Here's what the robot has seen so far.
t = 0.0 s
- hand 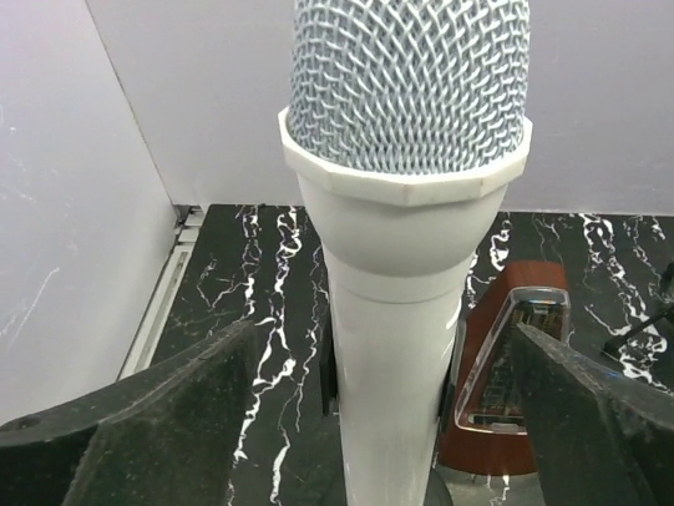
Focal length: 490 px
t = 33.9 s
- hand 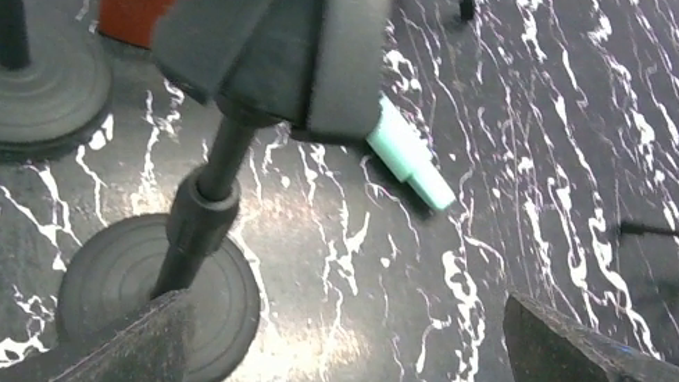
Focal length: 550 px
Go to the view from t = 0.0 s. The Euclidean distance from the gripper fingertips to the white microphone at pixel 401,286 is 5.1 cm.
